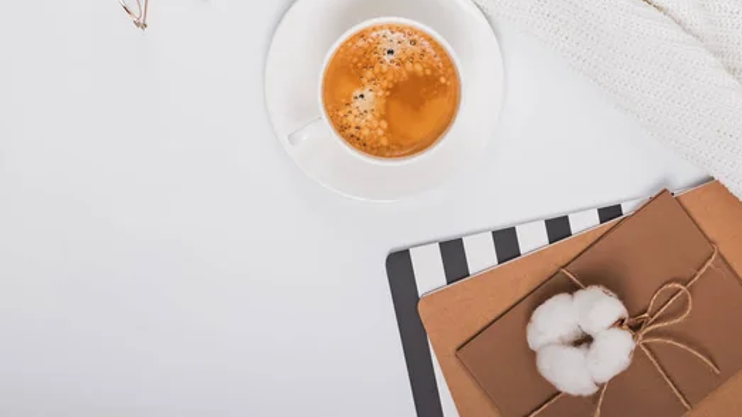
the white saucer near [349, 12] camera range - 70.6 cm
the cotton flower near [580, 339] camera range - 69.2 cm
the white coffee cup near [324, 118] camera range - 67.6 cm
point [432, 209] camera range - 71.2 cm
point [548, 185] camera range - 70.9 cm
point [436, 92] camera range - 69.4 cm
